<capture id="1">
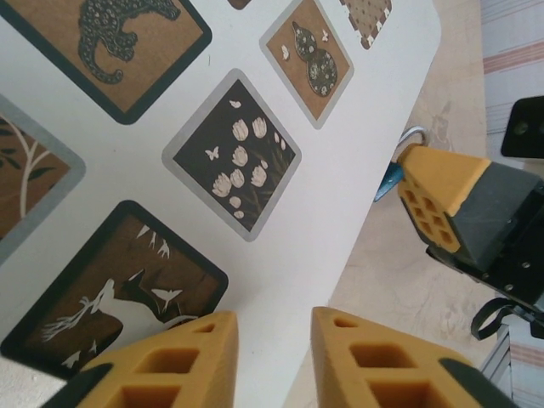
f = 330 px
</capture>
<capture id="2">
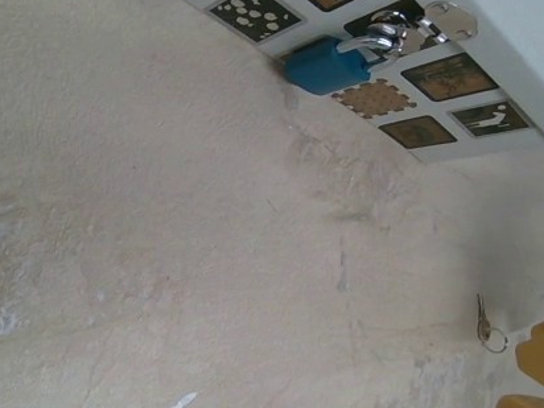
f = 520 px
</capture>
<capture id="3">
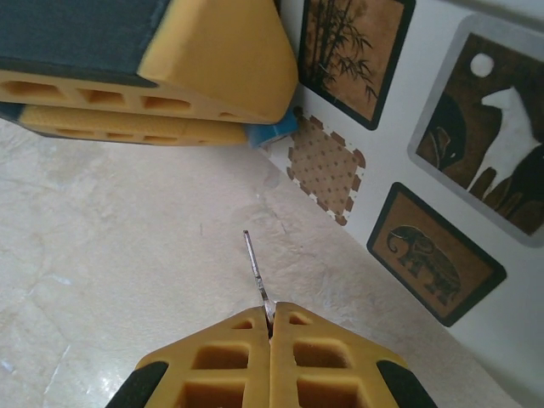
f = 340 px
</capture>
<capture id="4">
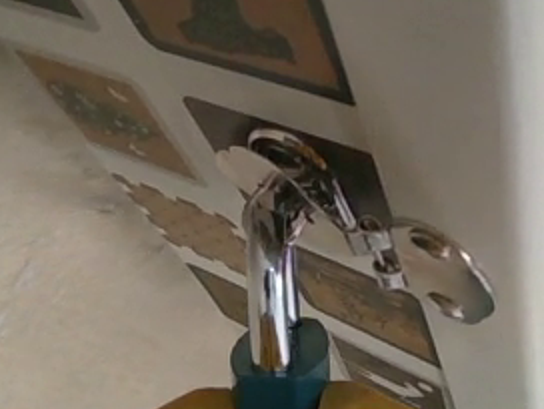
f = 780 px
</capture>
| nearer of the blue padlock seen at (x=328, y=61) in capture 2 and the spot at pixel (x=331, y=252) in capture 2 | blue padlock seen at (x=328, y=61) in capture 2 |
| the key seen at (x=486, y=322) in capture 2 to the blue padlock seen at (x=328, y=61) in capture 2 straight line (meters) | 0.226 |
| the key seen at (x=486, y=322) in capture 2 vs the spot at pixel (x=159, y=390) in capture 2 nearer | spot at pixel (x=159, y=390) in capture 2 |
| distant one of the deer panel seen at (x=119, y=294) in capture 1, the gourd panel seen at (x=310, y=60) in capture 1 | gourd panel |
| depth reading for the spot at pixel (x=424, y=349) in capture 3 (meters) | 0.137 |
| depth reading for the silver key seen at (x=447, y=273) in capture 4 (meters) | 0.089 |
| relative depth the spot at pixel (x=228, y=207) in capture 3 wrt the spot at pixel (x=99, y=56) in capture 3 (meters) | 0.136 |
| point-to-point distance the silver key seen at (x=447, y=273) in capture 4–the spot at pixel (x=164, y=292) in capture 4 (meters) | 0.127 |
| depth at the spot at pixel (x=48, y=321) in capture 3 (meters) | 0.178 |
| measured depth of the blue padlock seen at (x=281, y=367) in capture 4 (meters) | 0.083 |
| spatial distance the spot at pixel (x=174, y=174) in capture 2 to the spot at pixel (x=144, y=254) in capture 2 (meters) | 0.031 |
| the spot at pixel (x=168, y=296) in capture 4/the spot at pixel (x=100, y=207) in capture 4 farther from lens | spot at pixel (x=168, y=296) in capture 4 |
